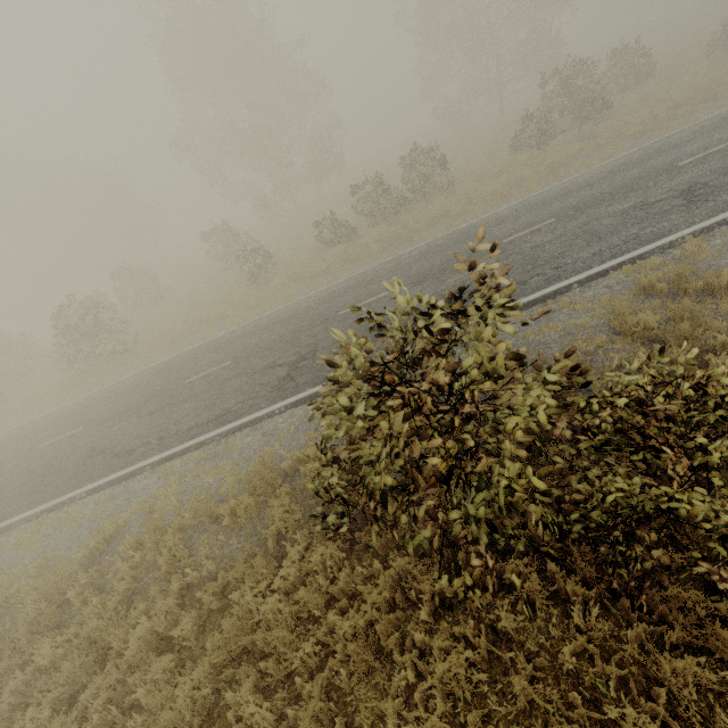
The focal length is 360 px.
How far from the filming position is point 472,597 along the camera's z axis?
4.32 m

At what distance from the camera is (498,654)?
4.09 m

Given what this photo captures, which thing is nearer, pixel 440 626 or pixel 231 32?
pixel 440 626

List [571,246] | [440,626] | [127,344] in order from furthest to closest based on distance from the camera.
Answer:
[127,344]
[571,246]
[440,626]

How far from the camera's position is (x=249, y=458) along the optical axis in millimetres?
8312

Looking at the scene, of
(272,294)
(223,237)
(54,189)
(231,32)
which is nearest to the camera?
(272,294)

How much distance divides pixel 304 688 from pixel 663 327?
24.5 ft

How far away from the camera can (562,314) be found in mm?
8164

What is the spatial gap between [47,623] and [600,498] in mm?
8927

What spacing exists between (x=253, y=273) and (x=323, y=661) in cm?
1856

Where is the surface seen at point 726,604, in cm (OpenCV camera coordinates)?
(350, 232, 352)

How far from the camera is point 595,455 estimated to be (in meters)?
4.96

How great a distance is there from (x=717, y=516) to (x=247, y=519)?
661 centimetres

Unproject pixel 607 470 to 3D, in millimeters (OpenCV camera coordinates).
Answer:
(2442, 1064, 3643)

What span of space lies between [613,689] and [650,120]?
22.0 meters

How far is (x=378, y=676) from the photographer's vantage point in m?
4.35

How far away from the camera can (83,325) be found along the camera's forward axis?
17.9 meters

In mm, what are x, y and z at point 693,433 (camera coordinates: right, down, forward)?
(3090, 657, 3416)

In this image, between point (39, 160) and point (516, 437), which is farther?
point (39, 160)

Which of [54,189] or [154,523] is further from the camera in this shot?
[54,189]

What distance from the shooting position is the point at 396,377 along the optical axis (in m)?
3.71
